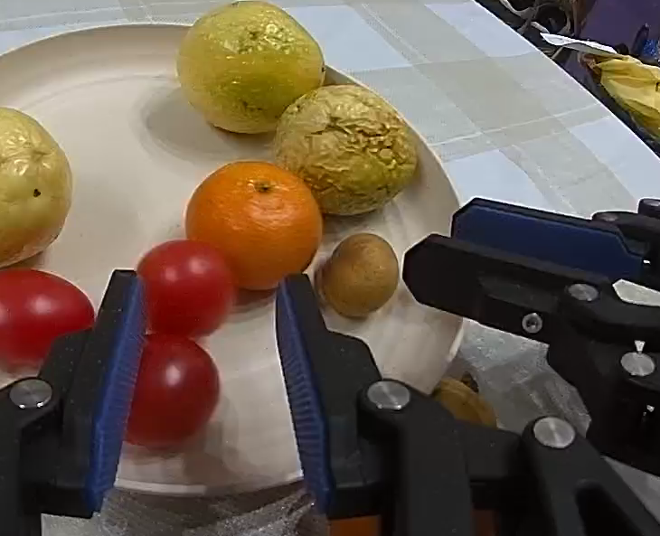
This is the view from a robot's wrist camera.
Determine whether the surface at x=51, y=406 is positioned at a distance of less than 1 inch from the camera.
no
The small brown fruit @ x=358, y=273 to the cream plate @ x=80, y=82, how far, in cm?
18.5 centimeters
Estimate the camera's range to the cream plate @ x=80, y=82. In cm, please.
26.9 centimeters
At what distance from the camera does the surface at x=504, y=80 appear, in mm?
430 millimeters
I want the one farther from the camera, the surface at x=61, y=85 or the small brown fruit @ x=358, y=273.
the surface at x=61, y=85
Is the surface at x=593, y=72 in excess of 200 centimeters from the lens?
no
